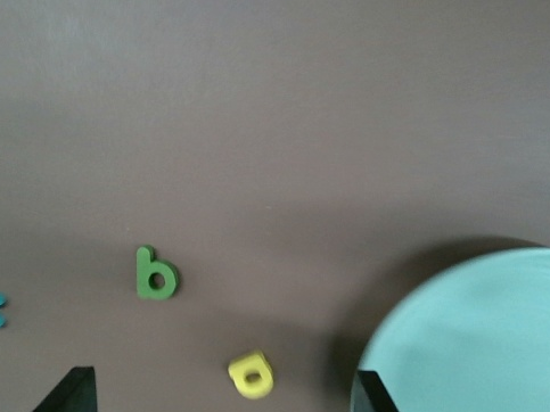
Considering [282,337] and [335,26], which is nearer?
[335,26]

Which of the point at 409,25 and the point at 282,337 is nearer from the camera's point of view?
the point at 409,25

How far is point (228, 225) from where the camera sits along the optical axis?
26.7cm

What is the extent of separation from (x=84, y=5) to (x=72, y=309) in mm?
185

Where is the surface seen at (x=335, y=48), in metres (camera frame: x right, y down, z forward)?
(0.033, -0.088, 0.249)

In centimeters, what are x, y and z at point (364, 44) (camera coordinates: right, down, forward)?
(5.0, -8.9, 24.8)

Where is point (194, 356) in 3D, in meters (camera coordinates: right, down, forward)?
(-0.053, 0.098, 0.281)

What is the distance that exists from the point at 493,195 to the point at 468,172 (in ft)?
0.066

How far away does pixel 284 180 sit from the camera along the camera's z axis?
26.1 centimetres

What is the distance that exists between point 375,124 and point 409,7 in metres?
0.065

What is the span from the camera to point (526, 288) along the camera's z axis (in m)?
0.259

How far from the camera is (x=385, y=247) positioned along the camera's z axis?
0.873 feet

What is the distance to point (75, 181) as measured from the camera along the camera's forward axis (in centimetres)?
26.4

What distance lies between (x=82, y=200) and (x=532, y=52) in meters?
0.272

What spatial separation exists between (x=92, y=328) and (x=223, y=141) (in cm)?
14.9

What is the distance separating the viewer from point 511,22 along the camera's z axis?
0.245 metres

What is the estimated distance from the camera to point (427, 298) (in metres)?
0.256

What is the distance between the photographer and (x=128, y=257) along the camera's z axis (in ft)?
0.891

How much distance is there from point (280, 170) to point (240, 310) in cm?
9.1

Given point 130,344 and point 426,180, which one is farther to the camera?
point 130,344

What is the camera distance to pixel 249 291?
27.3 centimetres
